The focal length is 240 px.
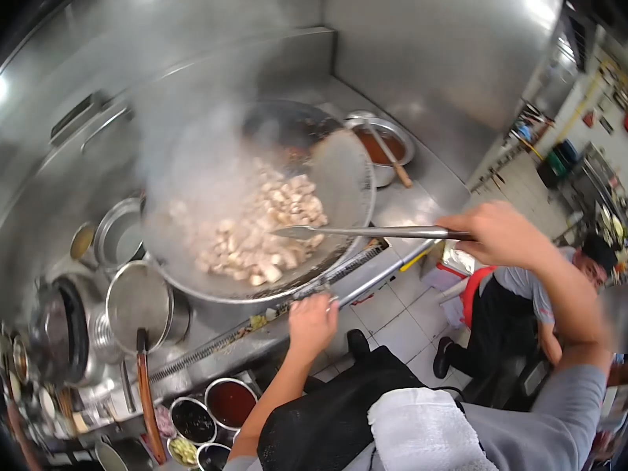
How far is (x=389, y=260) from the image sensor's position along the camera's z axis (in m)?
0.823

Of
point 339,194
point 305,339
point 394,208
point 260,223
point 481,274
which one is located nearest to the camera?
point 305,339

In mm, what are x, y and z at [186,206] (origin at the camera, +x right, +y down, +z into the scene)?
(-388, -89, 663)

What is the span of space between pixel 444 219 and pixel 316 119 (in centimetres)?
62.3

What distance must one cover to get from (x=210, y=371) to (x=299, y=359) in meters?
0.423

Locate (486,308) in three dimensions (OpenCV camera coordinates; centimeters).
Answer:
(87.9, 37.1, 96.7)

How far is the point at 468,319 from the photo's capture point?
1.125 m

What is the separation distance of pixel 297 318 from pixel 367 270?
40.0 centimetres

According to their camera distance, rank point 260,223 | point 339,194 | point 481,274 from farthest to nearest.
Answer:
point 481,274 > point 339,194 > point 260,223

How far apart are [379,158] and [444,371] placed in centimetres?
143.8

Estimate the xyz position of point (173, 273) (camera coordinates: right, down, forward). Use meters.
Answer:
(-0.345, 0.092, 0.515)

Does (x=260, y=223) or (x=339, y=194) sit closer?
(x=260, y=223)

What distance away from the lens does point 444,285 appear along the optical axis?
153.1 cm

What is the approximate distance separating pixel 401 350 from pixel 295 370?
1262 millimetres

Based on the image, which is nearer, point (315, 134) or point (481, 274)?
point (315, 134)

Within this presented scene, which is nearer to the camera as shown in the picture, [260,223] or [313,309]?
[313,309]

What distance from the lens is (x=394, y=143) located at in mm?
864

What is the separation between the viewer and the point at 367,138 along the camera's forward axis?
104.9 centimetres

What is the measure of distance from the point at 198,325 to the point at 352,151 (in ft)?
2.593

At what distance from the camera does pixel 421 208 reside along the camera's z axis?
36.84 inches

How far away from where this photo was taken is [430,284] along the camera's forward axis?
155.1 centimetres

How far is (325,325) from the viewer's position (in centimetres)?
46.6

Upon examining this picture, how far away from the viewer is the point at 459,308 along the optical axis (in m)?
1.282
